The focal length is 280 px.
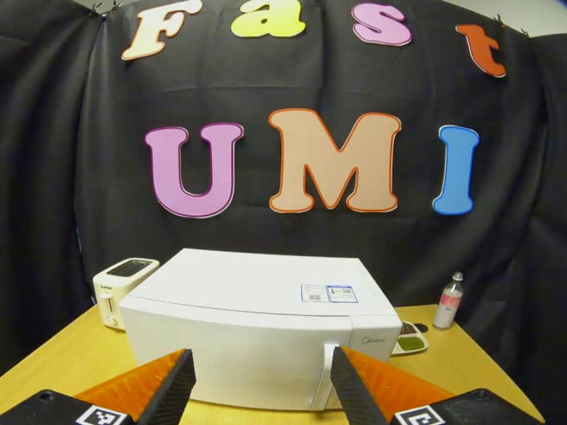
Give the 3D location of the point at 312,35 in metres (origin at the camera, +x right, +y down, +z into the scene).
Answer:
(0.099, -0.603, 0.664)

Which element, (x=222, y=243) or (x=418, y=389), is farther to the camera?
(x=222, y=243)

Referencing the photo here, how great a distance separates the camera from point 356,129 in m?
0.68

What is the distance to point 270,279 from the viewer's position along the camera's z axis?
0.45 meters

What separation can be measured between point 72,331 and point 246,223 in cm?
59.4

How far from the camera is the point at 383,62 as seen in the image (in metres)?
0.65

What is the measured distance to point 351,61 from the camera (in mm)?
661

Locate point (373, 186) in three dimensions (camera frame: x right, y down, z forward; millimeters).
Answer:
(237, -80, 698)

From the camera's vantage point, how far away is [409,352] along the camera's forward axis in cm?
52.8

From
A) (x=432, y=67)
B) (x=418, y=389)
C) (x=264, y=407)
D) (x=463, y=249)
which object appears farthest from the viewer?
(x=463, y=249)

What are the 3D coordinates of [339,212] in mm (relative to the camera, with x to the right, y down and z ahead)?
(149, -1, 722)

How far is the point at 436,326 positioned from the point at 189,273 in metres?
0.68

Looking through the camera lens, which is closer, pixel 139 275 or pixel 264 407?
pixel 264 407

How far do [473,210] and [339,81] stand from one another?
559 mm

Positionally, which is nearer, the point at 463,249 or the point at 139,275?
the point at 139,275

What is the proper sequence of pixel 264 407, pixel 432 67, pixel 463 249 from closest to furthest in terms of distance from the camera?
pixel 264 407 → pixel 432 67 → pixel 463 249

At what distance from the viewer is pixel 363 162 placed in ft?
2.27

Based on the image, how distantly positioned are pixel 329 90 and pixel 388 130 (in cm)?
19.8

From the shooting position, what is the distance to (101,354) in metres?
0.45

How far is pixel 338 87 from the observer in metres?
0.68

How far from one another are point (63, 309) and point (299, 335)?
0.88 metres

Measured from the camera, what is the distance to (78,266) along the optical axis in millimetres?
777

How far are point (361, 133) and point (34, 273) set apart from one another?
3.517 ft
